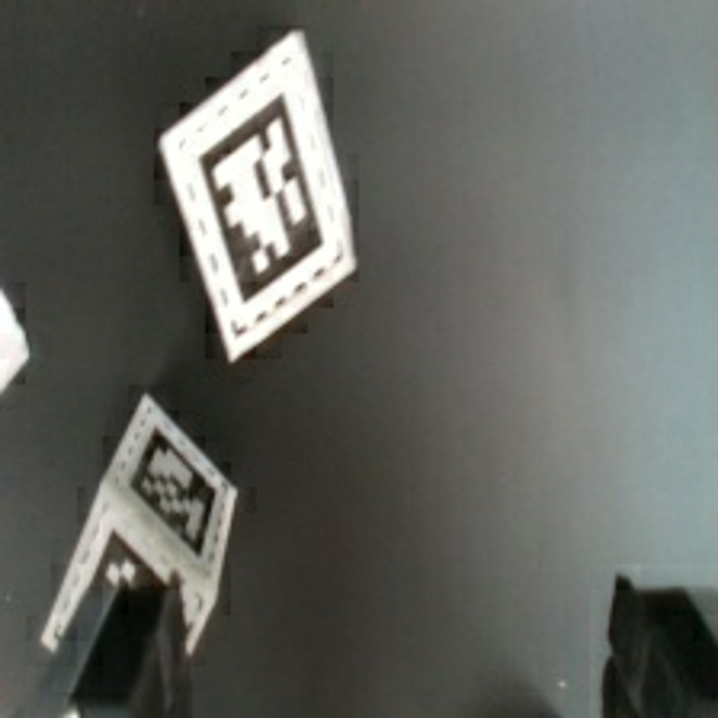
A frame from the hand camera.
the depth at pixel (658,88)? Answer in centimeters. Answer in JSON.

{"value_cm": 14.0}

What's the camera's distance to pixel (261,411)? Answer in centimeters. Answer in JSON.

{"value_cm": 14.9}

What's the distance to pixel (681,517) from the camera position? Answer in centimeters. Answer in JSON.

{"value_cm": 16.6}

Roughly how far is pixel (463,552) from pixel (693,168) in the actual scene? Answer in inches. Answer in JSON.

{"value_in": 3.6}

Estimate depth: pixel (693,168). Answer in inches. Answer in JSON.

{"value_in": 5.7}

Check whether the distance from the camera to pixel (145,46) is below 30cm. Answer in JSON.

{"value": true}

